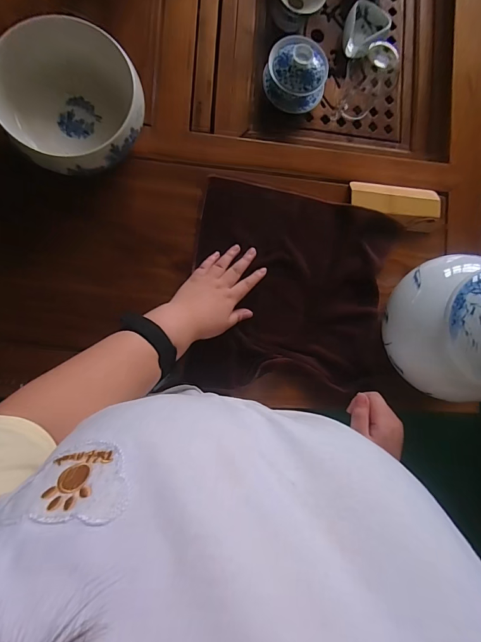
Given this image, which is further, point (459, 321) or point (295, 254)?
point (295, 254)

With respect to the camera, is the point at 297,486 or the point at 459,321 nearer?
the point at 297,486

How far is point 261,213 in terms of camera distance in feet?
1.82

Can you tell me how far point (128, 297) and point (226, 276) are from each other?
0.14 m

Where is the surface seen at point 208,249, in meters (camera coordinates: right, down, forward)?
(-0.049, -0.110, 0.543)

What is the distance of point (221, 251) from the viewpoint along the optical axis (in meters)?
0.54

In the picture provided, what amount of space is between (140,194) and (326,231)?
0.29 metres

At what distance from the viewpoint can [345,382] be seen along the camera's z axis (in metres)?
0.56

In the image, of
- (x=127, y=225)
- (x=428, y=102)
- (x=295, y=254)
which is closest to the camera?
(x=127, y=225)

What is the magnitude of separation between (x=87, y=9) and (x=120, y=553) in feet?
2.28

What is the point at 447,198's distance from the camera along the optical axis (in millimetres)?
589

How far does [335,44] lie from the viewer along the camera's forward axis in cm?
62.6

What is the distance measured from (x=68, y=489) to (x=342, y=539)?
132mm

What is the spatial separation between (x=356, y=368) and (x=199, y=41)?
1.871 feet

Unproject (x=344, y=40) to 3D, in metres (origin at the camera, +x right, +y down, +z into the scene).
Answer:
(0.179, -0.484, 0.609)

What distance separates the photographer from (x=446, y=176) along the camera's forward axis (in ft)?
1.94

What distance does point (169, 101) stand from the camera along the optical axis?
1.788ft

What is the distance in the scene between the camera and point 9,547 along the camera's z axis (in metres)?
0.14

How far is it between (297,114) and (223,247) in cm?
27.2

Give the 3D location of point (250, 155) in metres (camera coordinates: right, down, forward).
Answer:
(0.015, -0.260, 0.555)

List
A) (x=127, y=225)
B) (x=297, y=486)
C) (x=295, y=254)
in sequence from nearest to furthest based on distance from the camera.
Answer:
(x=297, y=486)
(x=127, y=225)
(x=295, y=254)

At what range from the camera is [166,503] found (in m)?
0.16

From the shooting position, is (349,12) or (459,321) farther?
(349,12)
